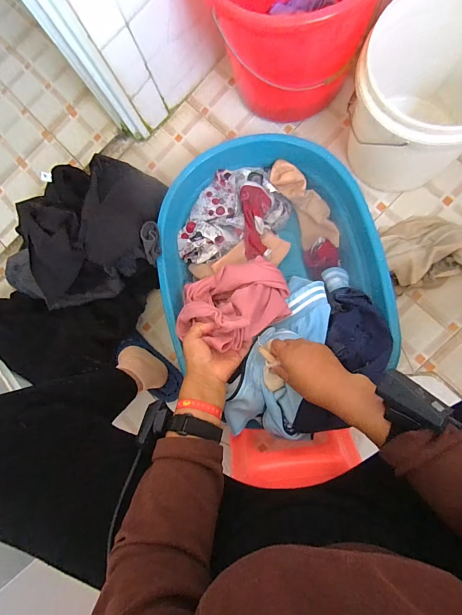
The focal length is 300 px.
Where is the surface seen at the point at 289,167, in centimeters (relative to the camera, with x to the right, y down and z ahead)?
(11.9, -28.5, 61.8)

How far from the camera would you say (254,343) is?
523 mm

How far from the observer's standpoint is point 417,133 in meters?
0.481

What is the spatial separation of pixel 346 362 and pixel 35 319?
0.635 metres

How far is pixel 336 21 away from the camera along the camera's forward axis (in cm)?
47.5

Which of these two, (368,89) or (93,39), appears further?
(93,39)

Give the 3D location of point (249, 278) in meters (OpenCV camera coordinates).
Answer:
(0.037, -0.056, 0.594)

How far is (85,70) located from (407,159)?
68.1cm

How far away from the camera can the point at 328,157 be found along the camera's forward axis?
0.578 meters

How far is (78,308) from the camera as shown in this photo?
0.649 metres

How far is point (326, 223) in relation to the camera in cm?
64.6

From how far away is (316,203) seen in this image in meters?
0.638

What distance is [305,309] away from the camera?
564 millimetres

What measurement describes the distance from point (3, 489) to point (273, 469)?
36.5 cm

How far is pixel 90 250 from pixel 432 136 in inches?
24.13

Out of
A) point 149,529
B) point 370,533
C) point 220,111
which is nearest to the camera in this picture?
point 149,529

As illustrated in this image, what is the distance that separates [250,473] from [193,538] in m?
0.199

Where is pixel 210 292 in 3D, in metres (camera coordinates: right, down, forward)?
(-0.042, -0.030, 0.608)

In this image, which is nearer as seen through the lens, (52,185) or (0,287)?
(52,185)

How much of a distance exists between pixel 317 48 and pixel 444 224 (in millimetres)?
426

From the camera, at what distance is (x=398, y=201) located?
2.258 feet

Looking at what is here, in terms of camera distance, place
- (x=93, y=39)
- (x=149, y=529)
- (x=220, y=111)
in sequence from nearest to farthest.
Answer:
(x=149, y=529) → (x=93, y=39) → (x=220, y=111)

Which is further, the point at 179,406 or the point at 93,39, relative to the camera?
the point at 93,39
